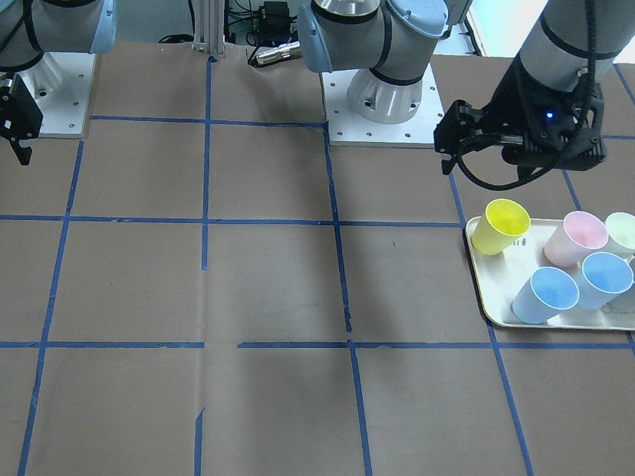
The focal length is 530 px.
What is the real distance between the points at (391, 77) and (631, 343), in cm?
62.3
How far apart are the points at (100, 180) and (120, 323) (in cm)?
29.6
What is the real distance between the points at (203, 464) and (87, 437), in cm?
17.2
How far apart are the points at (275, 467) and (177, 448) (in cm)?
14.4
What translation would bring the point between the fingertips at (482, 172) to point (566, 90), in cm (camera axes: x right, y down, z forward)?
-0.1, -4.3, -17.0
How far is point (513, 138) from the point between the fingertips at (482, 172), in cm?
17.8
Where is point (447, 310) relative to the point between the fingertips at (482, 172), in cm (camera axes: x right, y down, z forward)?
5.3, 19.0, 25.5
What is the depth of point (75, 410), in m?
0.80
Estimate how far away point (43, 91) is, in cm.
105.2
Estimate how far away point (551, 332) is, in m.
0.89
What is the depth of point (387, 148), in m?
1.08
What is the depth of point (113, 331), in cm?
86.1
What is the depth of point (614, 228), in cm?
92.6
